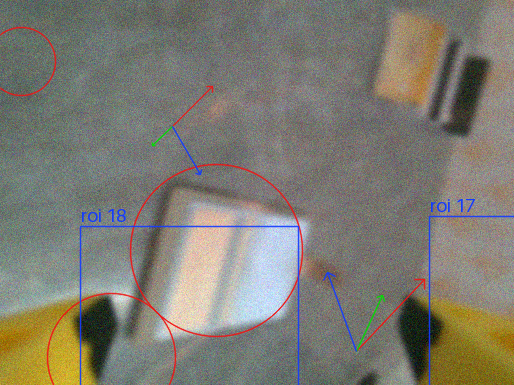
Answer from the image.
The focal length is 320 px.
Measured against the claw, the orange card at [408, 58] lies right.
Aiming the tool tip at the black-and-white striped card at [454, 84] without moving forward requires 8 inches right and 1 inch up.
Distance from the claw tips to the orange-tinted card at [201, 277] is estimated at 5 inches.
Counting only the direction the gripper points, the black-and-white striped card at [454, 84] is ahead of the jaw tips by 12 inches.
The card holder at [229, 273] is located 6 inches from the end effector's fingertips.
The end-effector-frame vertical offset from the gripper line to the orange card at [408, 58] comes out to 2 inches up.
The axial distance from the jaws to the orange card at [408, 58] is 11 inches.
